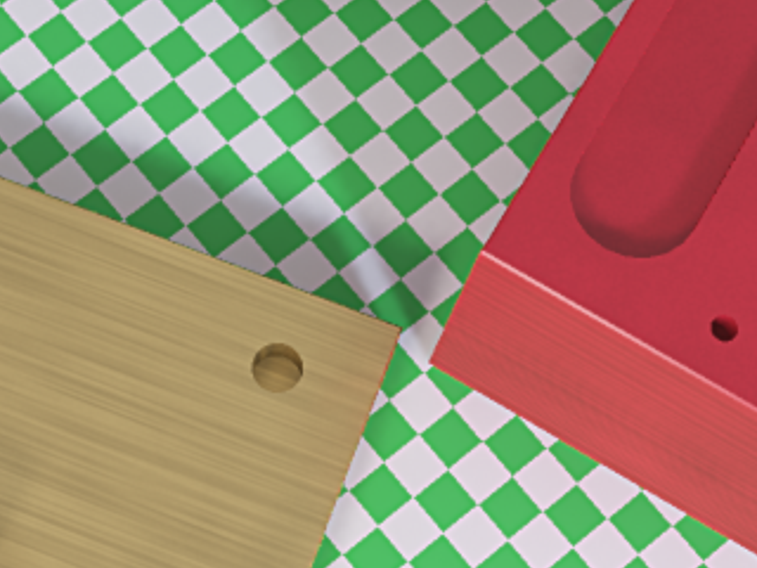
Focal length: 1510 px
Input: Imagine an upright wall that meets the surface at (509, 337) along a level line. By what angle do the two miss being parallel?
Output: About 0°
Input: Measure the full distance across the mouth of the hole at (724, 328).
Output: About 0.005m
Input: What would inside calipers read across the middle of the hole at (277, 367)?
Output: About 0.011m
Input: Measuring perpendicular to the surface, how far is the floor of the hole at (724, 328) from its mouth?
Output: About 0.005m
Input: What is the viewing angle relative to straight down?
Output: About 19°
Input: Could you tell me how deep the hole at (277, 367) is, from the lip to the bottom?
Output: About 0.010m
